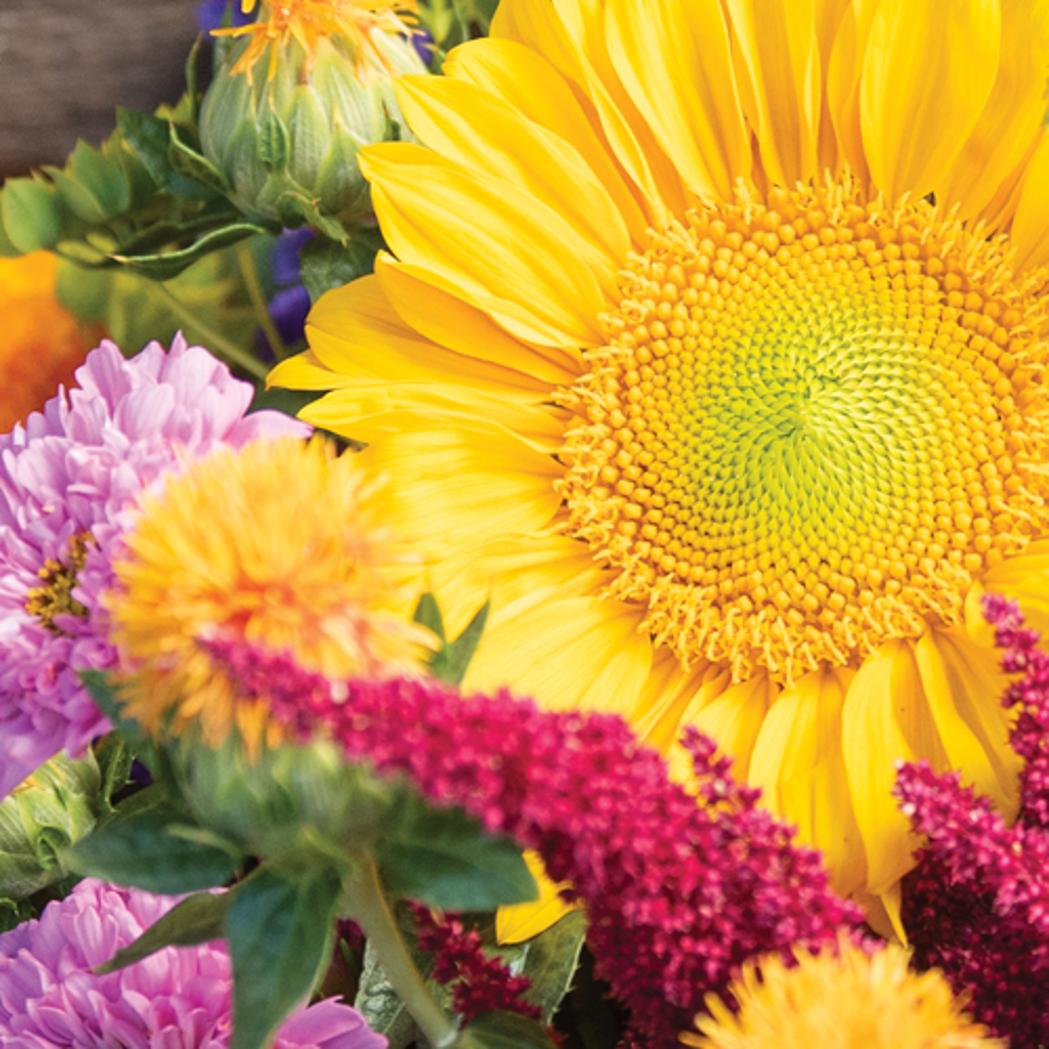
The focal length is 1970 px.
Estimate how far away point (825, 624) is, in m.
0.223
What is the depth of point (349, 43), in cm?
23.4
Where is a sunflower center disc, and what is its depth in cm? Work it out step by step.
Location: (815, 426)
Edge pixels: (615, 577), (1014, 275)
Size in pixels = sqrt((1014 - 615)^2 + (577 - 275)^2) = 500 px
Physical size: about 5.7 cm
Depth = focal length * physical size / size in pixels = 1970 * 5.7 / 500 = 22.5 cm
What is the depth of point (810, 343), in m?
0.228
